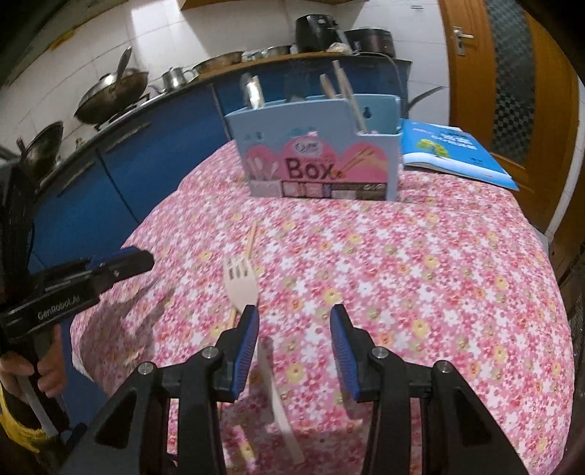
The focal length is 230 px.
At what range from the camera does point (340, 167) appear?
0.701 feet

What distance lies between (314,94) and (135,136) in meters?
0.66

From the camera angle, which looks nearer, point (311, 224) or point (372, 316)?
point (372, 316)

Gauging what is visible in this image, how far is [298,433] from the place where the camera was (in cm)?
9.8

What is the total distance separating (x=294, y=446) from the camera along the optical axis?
0.09 m

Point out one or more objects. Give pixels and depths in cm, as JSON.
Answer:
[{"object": "pale plastic fork", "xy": [241, 284], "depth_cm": 18.2}]

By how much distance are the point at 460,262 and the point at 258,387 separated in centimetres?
18.1

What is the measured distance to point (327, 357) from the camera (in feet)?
0.42

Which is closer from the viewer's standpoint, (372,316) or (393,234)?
(372,316)

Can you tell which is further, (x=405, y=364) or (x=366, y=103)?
(x=366, y=103)

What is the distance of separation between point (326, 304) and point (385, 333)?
0.05 m

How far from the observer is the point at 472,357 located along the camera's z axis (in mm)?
100

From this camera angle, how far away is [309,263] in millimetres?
184

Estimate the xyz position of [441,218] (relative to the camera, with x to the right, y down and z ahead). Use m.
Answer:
(0.150, -0.036, 0.190)

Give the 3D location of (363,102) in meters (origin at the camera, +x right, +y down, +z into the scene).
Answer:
(0.080, -0.174, 0.205)

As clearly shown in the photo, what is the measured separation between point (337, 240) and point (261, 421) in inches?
6.10

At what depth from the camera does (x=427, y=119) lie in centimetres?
106.6

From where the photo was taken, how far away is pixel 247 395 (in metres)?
0.12
